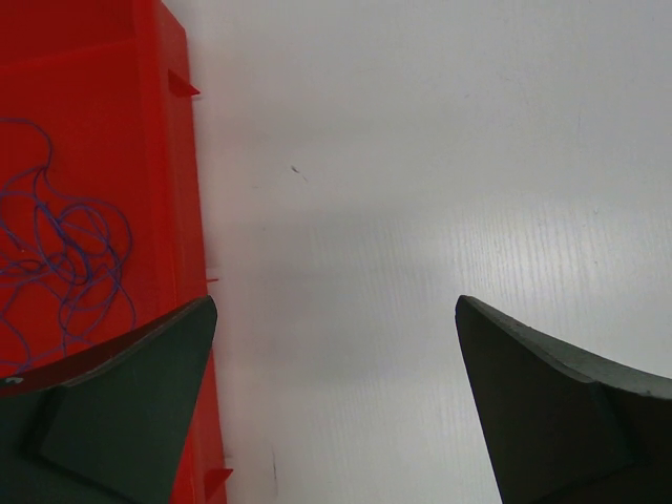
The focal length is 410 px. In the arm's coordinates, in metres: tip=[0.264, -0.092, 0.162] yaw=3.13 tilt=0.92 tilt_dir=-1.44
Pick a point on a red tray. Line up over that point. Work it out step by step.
Red tray: pixel (95, 70)
Where the gripper would land: (375, 286)
Gap right in the image: about -0.231 m
Gap up in the image: about 0.177 m
Image right, in the arm's axes = (cos(yaw), sin(yaw)) = (cos(3.13), sin(3.13)) = (-1.000, 0.012)
Image up, in the arm's axes = (-sin(yaw), cos(yaw)) = (-0.012, -1.000)
Move = gap right * image right + gap up * image up = -0.231 * (-1.000, 0.012) + 0.177 * (-0.012, -1.000) = (0.229, -0.180) m
Target = tip + move = (0.264, -0.092) + (0.229, -0.180) = (0.493, -0.272) m
Length of the move = sqrt(0.229^2 + (-0.180)^2) = 0.291 m
Lined up before the move (within 0.02 m)? 0.291 >= 0.02, so no
